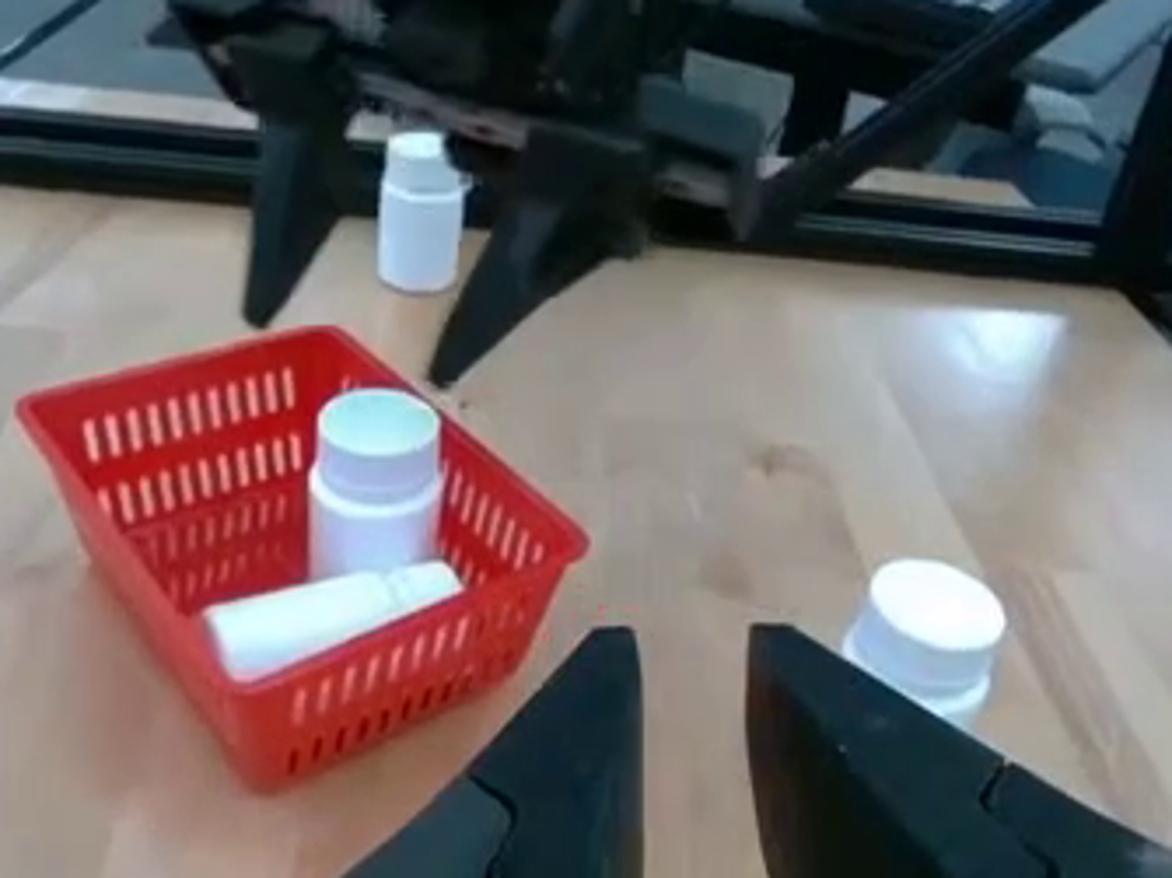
Would a ruler show the round white cap near (379, 421) as wider than 4.6 centimeters? Write 1 for yes and 0 for no. 0
How far is the bottle near (271, 627) from me, looking through this camera? That's 30.1 centimeters.
